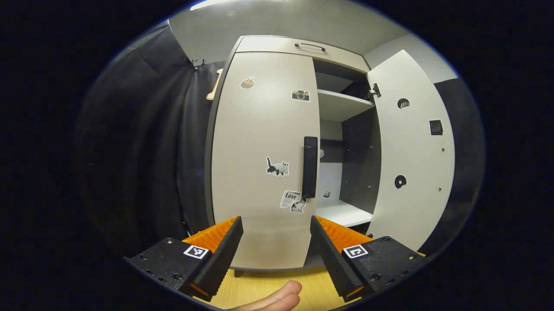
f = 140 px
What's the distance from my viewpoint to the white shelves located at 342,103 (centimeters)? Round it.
40 centimeters.
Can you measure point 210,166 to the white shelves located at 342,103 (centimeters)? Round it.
45 centimeters.
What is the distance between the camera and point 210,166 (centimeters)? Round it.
28 centimeters.
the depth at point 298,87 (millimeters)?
307 millimeters.
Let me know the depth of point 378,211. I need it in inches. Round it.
12 inches.
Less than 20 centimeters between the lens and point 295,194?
No.
